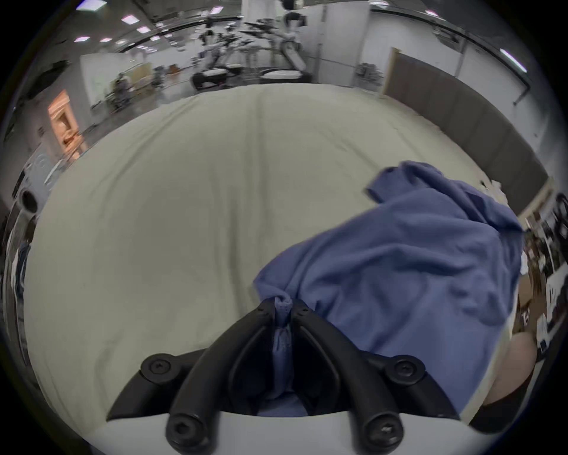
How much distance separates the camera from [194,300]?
0.108 m

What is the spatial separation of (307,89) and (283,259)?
1.901 ft

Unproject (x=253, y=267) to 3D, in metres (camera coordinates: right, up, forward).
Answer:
(-0.024, -0.031, 0.125)

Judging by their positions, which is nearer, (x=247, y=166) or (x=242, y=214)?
(x=242, y=214)

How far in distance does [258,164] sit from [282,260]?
4.64 inches

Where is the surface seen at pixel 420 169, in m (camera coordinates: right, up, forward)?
(0.221, 0.094, 0.202)

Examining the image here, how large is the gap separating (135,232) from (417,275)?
1.009 ft

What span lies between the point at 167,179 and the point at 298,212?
0.547 ft

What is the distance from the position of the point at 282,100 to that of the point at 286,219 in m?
0.356

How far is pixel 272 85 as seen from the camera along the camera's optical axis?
1.470 feet

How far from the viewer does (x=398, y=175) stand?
0.650 feet

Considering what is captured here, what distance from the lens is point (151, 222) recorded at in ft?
0.458

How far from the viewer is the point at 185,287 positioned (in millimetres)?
112

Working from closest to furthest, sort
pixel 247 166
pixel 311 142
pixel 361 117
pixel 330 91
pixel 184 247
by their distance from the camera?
1. pixel 184 247
2. pixel 247 166
3. pixel 311 142
4. pixel 361 117
5. pixel 330 91

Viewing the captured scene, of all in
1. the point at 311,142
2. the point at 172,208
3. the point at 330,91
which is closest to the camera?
the point at 172,208

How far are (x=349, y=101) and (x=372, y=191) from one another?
0.420 metres

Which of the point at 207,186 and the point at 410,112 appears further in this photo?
the point at 410,112

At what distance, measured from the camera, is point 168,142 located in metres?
0.222

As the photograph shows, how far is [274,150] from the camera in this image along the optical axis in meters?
0.207

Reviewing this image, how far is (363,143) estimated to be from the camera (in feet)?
0.797

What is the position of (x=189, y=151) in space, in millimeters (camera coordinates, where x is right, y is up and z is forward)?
(-139, 112, 205)

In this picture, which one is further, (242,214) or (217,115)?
(217,115)

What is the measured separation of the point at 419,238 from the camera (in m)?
0.153
